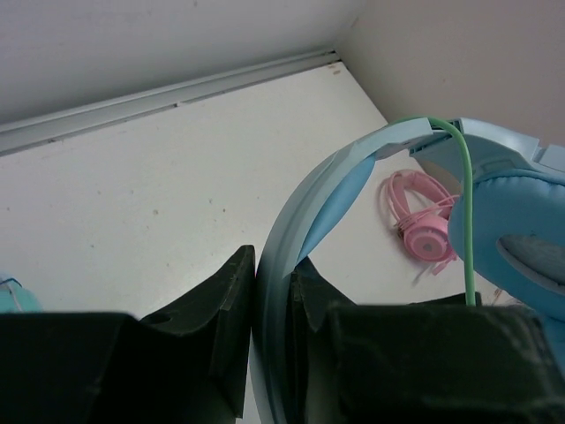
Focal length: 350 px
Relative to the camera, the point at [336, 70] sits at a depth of 87.3 cm.
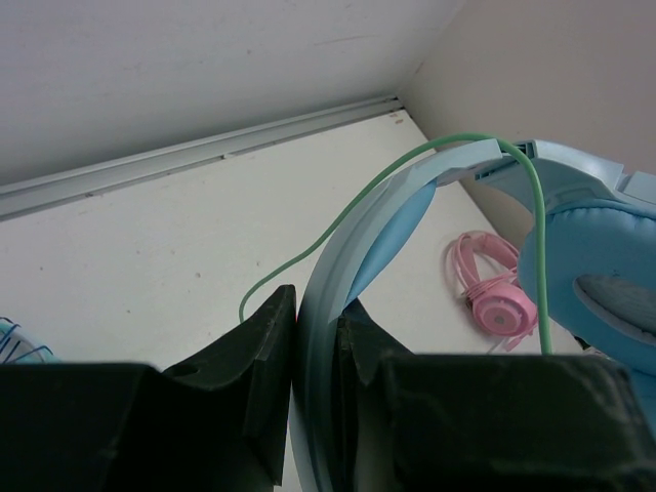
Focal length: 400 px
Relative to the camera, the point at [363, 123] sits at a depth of 85.5 cm.
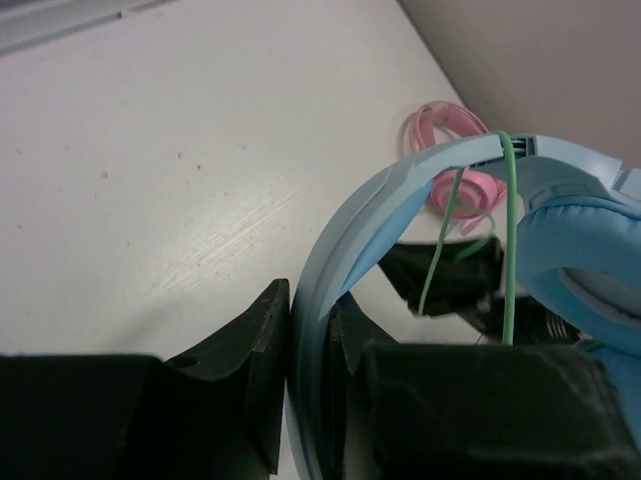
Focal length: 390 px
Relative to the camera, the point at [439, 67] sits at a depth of 77.2 cm.
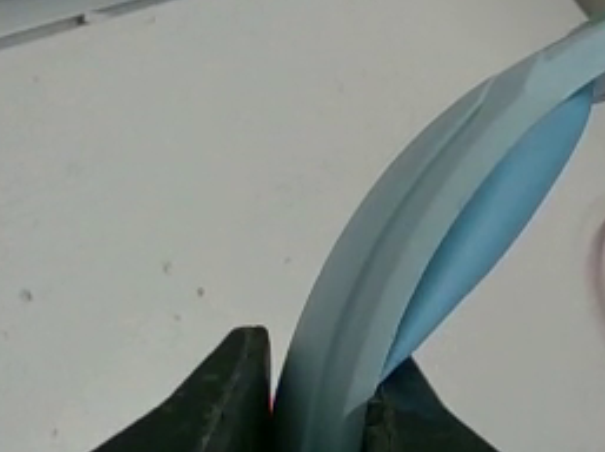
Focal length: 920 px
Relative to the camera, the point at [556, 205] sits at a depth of 77.0 cm.
